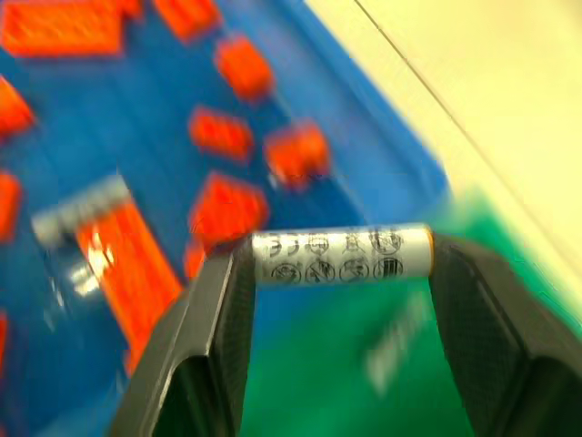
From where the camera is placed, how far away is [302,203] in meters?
0.20

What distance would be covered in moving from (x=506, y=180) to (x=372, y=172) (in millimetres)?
82

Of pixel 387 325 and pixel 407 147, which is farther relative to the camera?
pixel 407 147

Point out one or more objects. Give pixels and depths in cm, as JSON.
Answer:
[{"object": "battery", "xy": [341, 256], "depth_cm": 9.2}, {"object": "long orange brick", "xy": [122, 265], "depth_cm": 18.5}]

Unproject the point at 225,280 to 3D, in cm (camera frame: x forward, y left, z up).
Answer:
(7.1, 1.2, -1.2)

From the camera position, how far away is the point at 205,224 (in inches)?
7.59

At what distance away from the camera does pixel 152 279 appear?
0.18 metres

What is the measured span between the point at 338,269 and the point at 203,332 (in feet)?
0.14

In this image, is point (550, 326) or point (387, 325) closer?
point (550, 326)

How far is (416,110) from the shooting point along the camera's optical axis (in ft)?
0.71

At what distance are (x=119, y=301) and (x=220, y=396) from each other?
137 millimetres

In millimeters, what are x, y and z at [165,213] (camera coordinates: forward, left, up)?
(195, 65, 3)

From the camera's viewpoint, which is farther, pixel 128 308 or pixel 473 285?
pixel 128 308

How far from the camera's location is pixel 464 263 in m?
0.07

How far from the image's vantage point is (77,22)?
9.51 inches

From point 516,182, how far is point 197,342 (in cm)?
21.7

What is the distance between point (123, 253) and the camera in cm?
18.7

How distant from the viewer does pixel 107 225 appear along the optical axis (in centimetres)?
19.3
